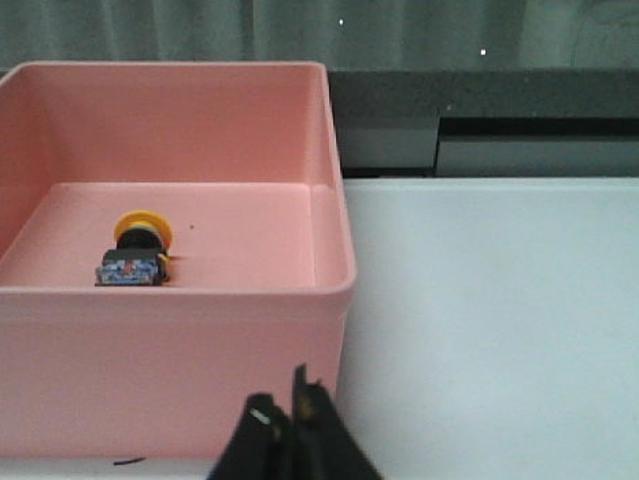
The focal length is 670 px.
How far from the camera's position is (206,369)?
0.930 ft

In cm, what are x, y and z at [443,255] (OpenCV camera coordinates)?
(8.8, 1.1, 48.7)

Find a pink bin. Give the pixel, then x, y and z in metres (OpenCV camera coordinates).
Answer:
[102,355], at (-0.091, 0.049, 0.277)

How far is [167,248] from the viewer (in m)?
0.457

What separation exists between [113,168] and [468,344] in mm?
329

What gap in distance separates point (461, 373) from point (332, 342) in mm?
129

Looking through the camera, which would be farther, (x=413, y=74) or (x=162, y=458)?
(x=413, y=74)

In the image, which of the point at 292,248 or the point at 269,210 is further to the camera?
the point at 269,210

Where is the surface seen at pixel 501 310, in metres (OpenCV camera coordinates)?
(0.114, 0.044, 0.432)

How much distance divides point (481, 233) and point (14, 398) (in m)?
0.350

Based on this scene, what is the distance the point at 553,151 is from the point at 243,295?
1.381 ft

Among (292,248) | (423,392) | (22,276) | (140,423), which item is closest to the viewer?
(140,423)

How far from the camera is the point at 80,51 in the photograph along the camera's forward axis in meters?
0.587

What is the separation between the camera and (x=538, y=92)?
1.835 ft

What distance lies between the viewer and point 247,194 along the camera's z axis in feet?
1.832

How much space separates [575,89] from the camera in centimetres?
55.9

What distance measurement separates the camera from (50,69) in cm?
51.8

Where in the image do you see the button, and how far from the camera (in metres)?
(136, 253), 0.413 metres

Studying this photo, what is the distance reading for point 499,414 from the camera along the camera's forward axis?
0.353 m
